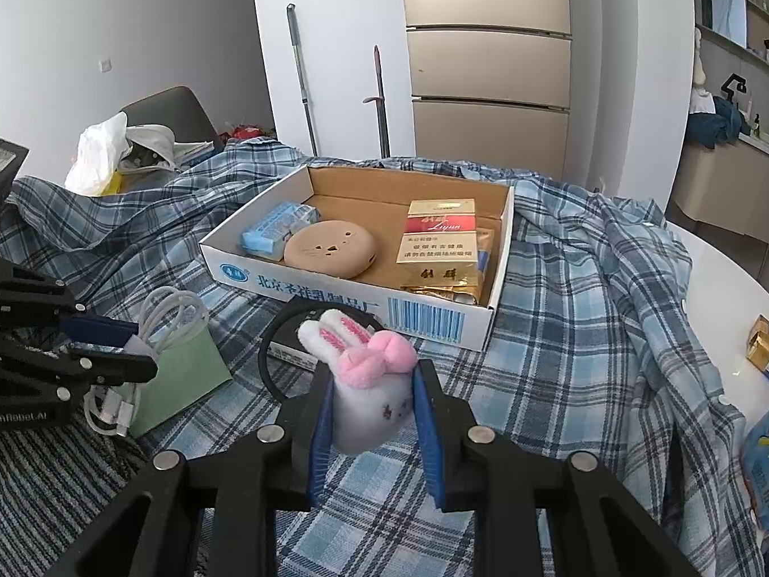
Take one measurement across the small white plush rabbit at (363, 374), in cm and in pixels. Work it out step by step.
Real size ≈ 2.8 cm
Opposite edges: (334, 384), (417, 357)
Apparent size = sqrt((417 - 334)^2 + (384 - 357)^2) = 87 px
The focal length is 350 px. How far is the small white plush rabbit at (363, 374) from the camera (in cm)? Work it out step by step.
Distance from the camera = focal length * real size / apparent size = 350 * 2.8 / 87 = 11.3 cm
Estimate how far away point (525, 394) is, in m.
0.187
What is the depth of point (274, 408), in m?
0.196
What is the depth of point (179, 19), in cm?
195.8
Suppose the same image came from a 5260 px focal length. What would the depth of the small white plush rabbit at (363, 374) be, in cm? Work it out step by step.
Distance from the camera = focal length * real size / apparent size = 5260 * 2.8 / 87 = 169.3 cm
